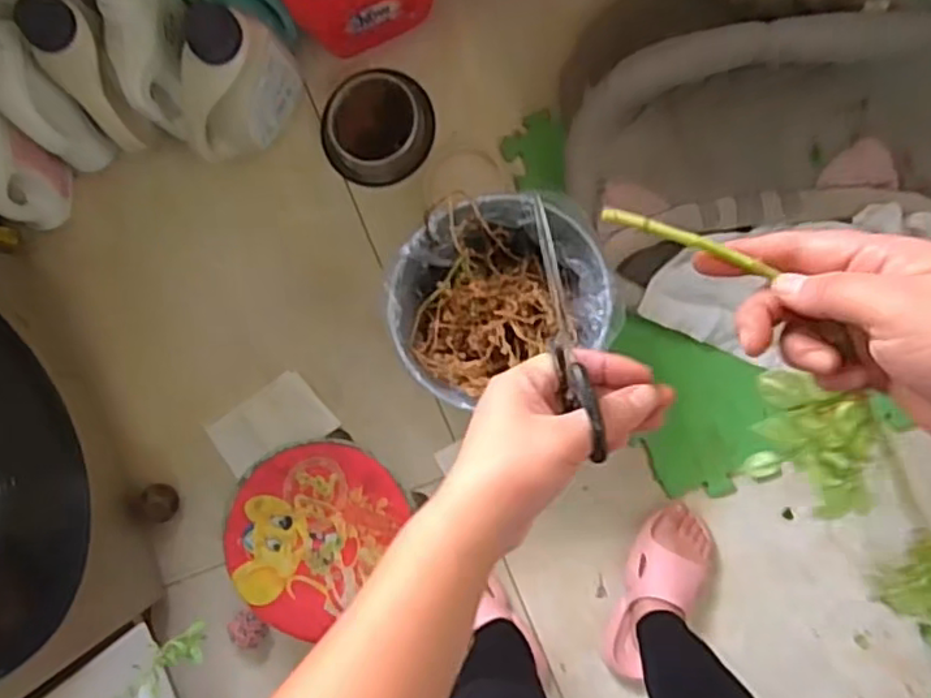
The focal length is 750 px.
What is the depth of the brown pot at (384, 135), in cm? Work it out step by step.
Endpoints: (378, 68), (378, 188)
Real size ≈ 18.0 cm
Apparent size = 188 - 68 = 120 px
Depth = focal length * real size / apparent size = 750 * 18.0 / 120 = 112.5 cm
